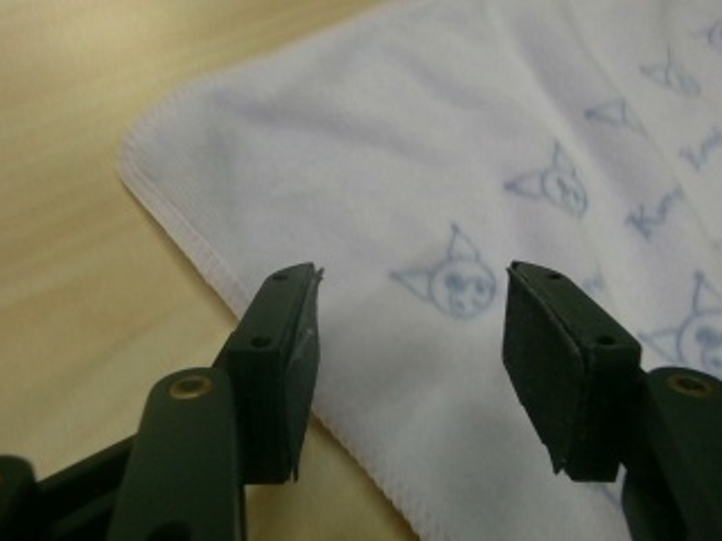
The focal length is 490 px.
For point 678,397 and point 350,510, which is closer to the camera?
point 678,397

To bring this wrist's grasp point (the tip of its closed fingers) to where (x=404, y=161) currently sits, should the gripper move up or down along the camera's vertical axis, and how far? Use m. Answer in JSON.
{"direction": "up", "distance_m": 0.044}

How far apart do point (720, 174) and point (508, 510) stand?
17.2cm

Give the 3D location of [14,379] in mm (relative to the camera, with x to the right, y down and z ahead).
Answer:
(-78, 25, 110)

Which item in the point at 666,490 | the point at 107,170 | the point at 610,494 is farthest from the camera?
the point at 107,170

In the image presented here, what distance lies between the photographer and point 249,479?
0.247 ft

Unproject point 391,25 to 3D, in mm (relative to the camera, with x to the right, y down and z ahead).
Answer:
(12, -96, 192)

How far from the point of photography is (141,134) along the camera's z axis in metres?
0.146

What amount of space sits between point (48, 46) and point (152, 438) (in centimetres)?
15.4

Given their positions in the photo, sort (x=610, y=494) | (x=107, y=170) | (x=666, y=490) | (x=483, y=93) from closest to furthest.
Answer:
(x=666, y=490)
(x=610, y=494)
(x=107, y=170)
(x=483, y=93)

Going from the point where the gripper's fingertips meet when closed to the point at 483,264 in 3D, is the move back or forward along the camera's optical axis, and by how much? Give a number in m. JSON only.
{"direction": "forward", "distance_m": 0.031}

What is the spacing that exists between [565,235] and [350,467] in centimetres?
10.3

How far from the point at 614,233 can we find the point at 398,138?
0.081 meters

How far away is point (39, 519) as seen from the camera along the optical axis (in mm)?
58

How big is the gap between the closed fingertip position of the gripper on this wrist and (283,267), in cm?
3.3

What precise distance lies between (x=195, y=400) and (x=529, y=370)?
5.7cm

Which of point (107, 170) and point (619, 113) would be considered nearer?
point (107, 170)

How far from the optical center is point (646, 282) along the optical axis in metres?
0.157

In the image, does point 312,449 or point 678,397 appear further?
point 312,449

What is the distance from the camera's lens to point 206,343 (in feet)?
0.398

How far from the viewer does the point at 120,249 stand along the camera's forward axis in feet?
0.424

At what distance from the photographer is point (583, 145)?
0.182m

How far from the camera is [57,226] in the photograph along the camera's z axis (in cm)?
12.9

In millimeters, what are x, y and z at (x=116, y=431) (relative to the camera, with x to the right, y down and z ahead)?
(-54, 36, 109)

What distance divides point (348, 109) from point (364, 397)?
0.102 m

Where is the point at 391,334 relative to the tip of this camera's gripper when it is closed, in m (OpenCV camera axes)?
(-0.003, 0.008, 0.007)

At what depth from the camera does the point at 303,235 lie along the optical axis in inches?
5.24
